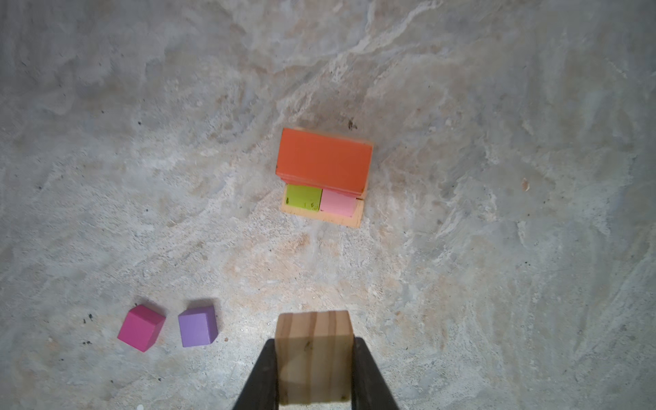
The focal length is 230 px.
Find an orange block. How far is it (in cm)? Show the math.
Pixel: (319, 161)
Endpoints: (278, 154), (368, 171)
Size in pixels = √((368 - 278)² + (171 - 154)²) = 92 px
True size ≈ 6.0 cm
Depth = focal length · true size / size in pixels = 230 · 6.0 / 92 = 15.0 cm
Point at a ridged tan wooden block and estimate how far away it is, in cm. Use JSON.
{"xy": [313, 335], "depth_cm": 9.3}
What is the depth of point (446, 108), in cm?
21.9
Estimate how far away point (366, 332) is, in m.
0.233
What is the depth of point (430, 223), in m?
0.226
